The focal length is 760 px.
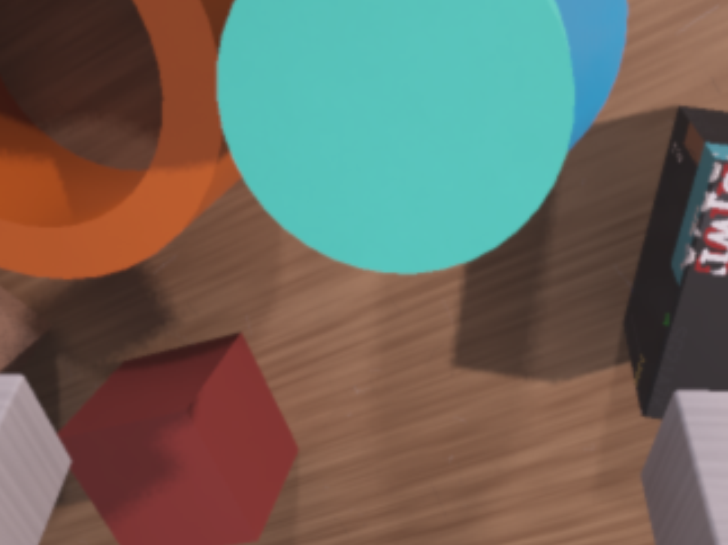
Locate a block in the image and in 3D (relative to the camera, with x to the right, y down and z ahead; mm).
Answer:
(183, 449), at (-53, 52, 226)

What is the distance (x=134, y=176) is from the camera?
0.236 metres

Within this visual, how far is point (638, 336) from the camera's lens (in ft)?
0.666

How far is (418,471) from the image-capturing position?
27.0cm

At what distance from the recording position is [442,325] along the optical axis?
243mm

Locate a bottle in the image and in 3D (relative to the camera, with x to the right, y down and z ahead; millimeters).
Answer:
[424, 50], at (5, -18, 62)

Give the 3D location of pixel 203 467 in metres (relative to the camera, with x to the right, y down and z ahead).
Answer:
(-0.047, 0.058, 0.227)

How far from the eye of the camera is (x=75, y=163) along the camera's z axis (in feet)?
0.788

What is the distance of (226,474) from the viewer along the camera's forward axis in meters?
0.230

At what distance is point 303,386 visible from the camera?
26.5 cm

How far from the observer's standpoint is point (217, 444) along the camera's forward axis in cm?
22.9
